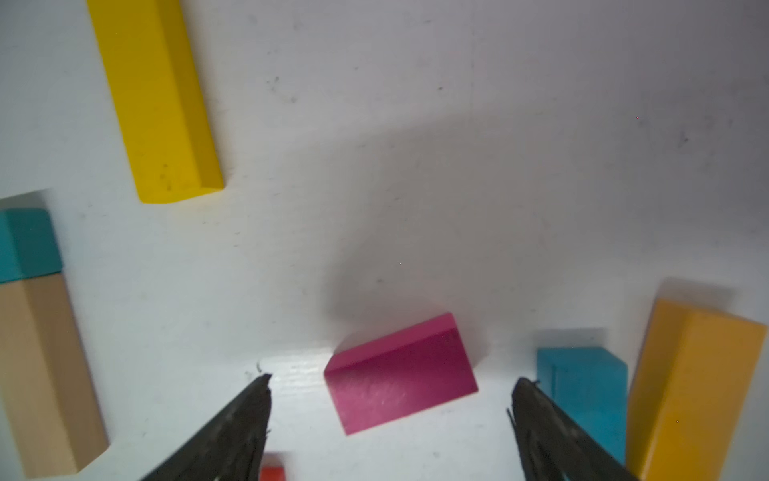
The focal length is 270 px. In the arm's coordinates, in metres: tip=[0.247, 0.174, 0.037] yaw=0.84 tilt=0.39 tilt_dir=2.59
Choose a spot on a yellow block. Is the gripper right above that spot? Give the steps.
Yellow block: pixel (140, 29)
Spot straight below the gripper: (399, 367)
Offset right in the picture ≈ -0.106 m
Offset up in the picture ≈ 0.126 m
Picture right, in the arm's axes = (cos(yaw), sin(yaw)) = (cos(0.84), sin(0.84)) = (0.667, 0.745)
Picture up, in the arm's axes = (-sin(yaw), cos(yaw)) = (-0.745, 0.667)
Move = offset right · picture right + offset up · picture up = -0.106 · (0.667, 0.745) + 0.126 · (-0.745, 0.667) = (-0.165, 0.005) m
Goal = tip + move = (0.247, 0.174) + (-0.165, 0.005) = (0.082, 0.179) m
Distance to move = √((-0.165)² + 0.005²) = 0.165 m
Lined up (within 0.02 m)? 0.165 ≥ 0.02, so no
